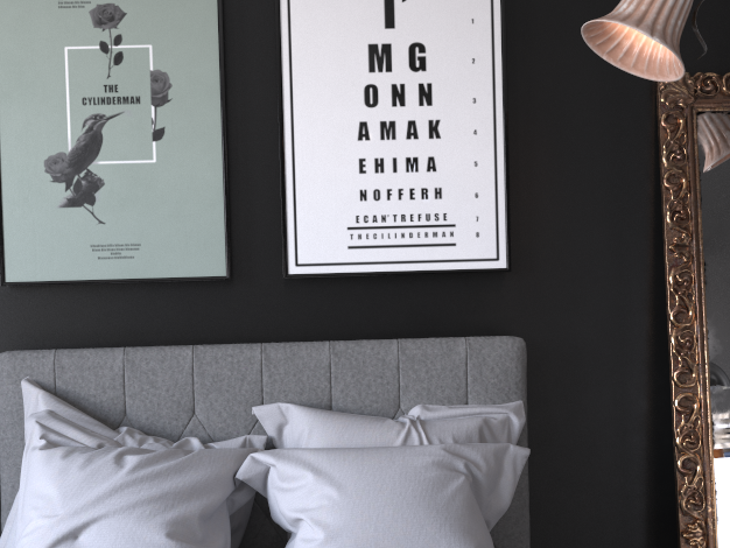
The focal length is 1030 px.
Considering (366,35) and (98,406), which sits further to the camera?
(366,35)

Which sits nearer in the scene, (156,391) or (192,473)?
(192,473)

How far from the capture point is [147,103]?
3561 mm

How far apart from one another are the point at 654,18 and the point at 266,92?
1340mm

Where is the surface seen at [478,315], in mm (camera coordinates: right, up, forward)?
(399, -147, 3657)

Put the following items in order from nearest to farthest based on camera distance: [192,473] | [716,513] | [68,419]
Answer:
1. [192,473]
2. [68,419]
3. [716,513]

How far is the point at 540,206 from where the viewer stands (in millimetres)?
3684

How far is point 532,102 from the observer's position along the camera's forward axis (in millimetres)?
3696

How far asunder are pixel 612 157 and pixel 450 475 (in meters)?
1.37

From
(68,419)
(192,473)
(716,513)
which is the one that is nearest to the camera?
(192,473)

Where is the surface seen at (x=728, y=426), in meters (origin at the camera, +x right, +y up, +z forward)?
(1.24, -0.52, 3.57)

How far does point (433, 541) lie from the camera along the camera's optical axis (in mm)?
2817

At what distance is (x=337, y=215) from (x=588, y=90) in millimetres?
986

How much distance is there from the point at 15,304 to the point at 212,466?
1.03 m

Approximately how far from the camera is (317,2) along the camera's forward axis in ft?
11.8

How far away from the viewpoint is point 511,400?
11.5 ft

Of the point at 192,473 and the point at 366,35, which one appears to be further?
the point at 366,35

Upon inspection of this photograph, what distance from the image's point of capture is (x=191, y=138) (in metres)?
3.57

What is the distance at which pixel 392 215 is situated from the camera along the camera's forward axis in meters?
3.60

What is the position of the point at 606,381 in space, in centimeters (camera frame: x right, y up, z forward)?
(86, -38, 368)

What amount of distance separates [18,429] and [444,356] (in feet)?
4.76

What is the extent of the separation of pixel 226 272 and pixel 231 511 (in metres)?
0.85

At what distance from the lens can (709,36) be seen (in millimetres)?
3745
